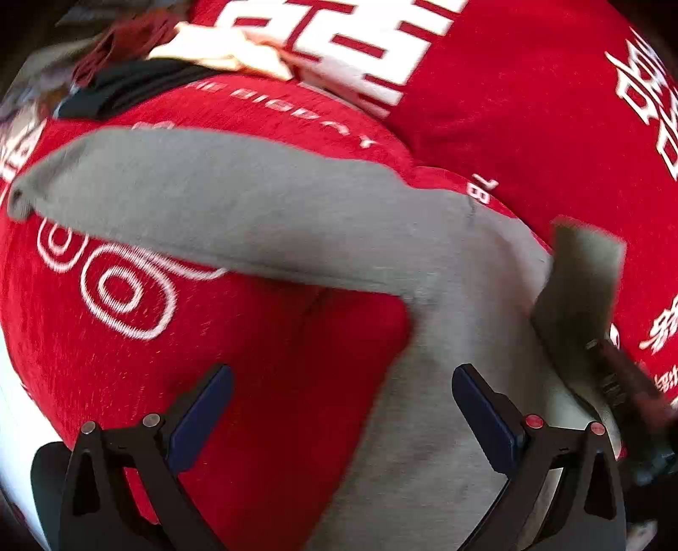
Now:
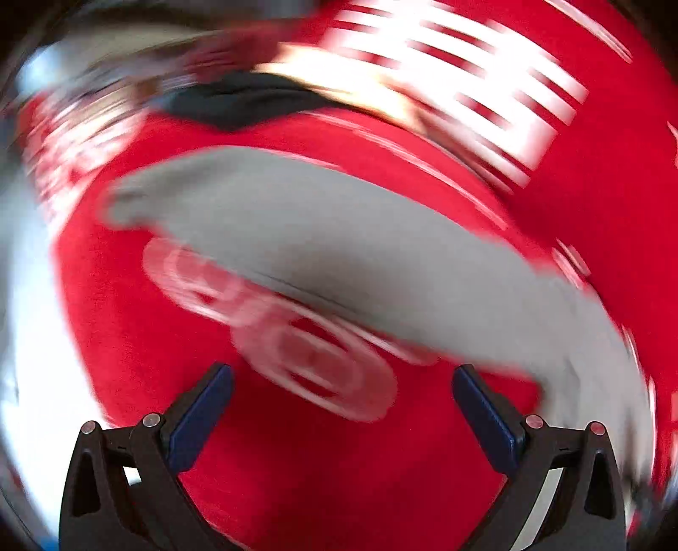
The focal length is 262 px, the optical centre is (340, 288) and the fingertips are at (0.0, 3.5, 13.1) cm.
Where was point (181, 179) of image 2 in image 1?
[55, 163]
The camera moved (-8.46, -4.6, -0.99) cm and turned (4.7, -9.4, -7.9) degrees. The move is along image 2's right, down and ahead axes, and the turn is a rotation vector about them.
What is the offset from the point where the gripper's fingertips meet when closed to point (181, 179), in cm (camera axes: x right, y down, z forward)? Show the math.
In image 1: (55, 163)
Lens distortion: too large to triangulate
Estimated depth ≈ 14.5 cm
Right of the camera ≈ -11.0 cm
Down from the camera ≈ -7.6 cm
Offset = (right, down, depth) − fingertips = (-11.0, -7.6, 14.5) − (0.0, 3.5, 13.1) = (-11.0, -11.1, 1.4) cm
Between the fingers? no
